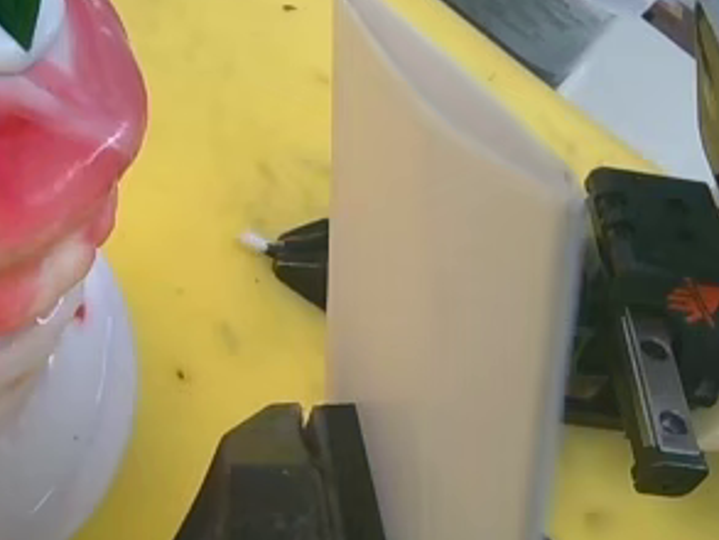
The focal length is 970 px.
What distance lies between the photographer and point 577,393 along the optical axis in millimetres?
219

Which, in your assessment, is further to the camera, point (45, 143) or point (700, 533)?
point (700, 533)

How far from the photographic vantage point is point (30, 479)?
13.3 centimetres

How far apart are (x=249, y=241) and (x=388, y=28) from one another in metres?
0.128

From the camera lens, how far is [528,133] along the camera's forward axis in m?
0.060

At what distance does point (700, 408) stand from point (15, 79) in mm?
187

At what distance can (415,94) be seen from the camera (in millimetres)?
69

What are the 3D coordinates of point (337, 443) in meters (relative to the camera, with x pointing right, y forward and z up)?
(-0.002, 0.079, -0.014)

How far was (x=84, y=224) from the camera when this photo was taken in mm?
117

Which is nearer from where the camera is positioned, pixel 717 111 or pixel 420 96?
pixel 420 96

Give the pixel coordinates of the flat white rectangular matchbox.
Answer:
[435, 455]

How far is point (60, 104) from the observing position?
10.9 cm

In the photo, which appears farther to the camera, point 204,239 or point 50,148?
point 204,239

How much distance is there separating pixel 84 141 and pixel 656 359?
14.5cm

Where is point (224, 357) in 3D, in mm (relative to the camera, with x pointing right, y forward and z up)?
(-27, 189, -17)

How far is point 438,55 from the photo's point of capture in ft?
0.253

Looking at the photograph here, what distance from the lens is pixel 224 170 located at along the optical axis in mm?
232
